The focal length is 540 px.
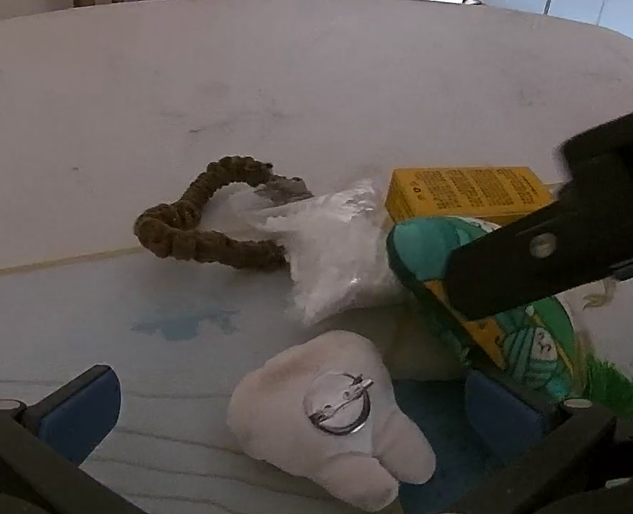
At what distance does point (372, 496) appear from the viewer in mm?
137

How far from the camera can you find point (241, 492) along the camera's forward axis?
0.488 feet

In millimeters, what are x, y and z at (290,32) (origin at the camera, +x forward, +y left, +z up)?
(390, 19, 173)

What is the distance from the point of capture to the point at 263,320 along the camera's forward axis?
197 mm

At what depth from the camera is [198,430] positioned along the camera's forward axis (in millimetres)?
162

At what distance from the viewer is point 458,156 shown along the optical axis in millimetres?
293

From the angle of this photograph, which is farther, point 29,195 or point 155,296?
point 29,195

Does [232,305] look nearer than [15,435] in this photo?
No

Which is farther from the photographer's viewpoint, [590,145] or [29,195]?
[29,195]

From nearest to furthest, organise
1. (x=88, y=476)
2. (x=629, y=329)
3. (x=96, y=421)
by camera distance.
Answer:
(x=88, y=476), (x=96, y=421), (x=629, y=329)

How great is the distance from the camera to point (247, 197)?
0.236 m

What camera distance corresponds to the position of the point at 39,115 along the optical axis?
0.277 meters

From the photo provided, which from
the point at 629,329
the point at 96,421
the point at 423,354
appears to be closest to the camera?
the point at 96,421

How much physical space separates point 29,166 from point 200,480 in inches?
7.22

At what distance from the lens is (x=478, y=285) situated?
0.126m

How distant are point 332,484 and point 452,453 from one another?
0.154 ft

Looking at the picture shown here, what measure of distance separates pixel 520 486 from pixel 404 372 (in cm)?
11.6

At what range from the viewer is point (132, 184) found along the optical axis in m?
0.242

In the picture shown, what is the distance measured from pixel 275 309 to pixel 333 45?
255 mm

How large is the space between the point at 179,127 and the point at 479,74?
0.234 metres

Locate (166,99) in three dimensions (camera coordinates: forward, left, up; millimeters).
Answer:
(301, 88, 93)

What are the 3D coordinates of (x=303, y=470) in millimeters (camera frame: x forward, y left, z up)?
(143, 3, -60)

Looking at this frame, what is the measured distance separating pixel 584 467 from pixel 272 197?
177 mm
